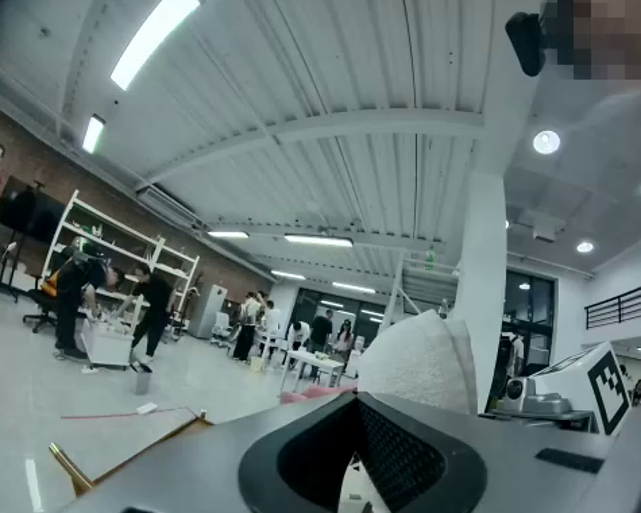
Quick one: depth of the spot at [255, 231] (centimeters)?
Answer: Its depth is about 421.3 centimeters.
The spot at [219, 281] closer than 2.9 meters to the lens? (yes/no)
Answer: No
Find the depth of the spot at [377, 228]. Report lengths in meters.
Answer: Maybe 3.086 meters.
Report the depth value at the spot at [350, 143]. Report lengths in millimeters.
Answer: It's about 1869 millimeters away.
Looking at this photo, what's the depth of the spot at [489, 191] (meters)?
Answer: The camera is 1.169 meters from the spot at [489, 191].
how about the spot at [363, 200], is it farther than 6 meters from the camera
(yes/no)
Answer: No
